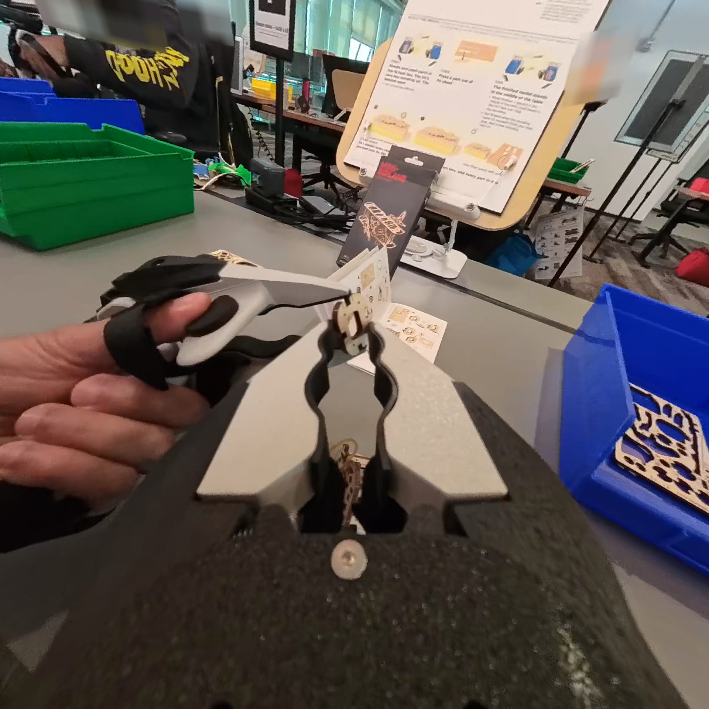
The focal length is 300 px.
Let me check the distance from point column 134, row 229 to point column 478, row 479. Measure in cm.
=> Roughly 61.9 cm
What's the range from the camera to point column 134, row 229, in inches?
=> Roughly 19.2 in
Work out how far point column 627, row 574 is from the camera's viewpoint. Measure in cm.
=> Roughly 22.0 cm
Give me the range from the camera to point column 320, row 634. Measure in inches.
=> Roughly 1.6 in
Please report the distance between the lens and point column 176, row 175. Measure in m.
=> Roughly 0.511 m
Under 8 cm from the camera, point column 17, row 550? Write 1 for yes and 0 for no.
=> 0
